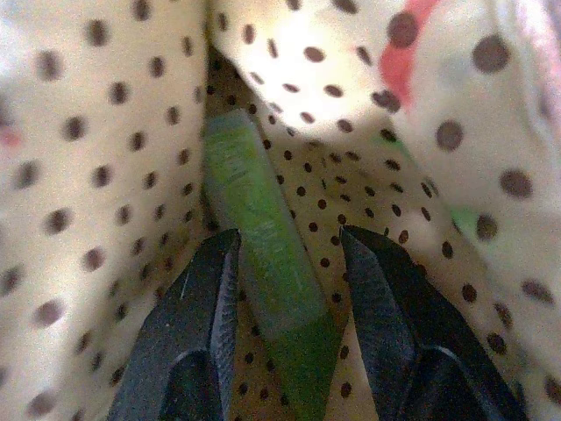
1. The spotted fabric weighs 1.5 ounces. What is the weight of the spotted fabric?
1.5 ounces
2. How far are the bright green marker at [264, 238] and point [44, 367] from each other? No need to be exact.
0.07 meters.
3. Which is nearer to us in this shot, point [113, 162] or the bright green marker at [264, 238]?
Point [113, 162].
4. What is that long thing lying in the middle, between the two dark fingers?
It's a long green object that looks like a marker.
5. From the camera's point of view, is point [351, 125] or point [308, 250] farther away?
Point [308, 250].
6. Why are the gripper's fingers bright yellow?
They aren't yellow; the gripper's fingers look black or very dark.
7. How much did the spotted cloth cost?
I can't tell the cloth's price from a photo.
